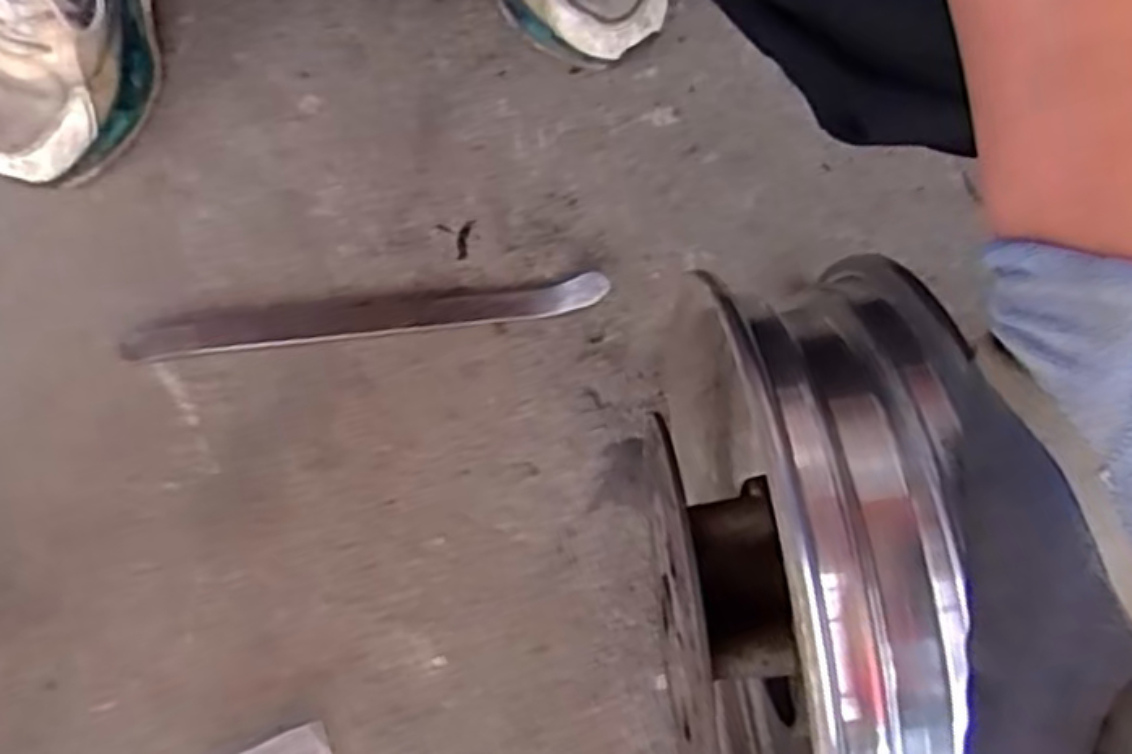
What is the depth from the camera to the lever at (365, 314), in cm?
55.1
